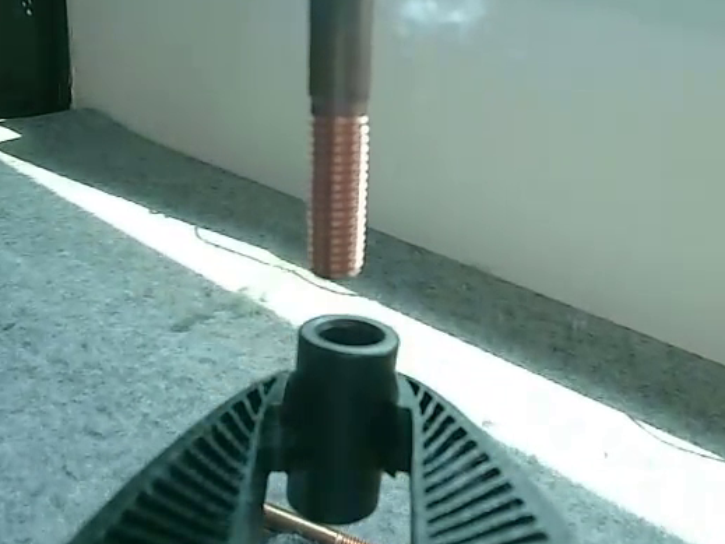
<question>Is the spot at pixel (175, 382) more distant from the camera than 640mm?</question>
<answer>no</answer>
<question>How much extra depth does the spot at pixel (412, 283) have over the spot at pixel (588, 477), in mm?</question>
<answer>160</answer>
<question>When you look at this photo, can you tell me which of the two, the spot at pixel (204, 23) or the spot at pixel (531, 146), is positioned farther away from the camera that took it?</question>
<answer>spot at pixel (204, 23)</answer>
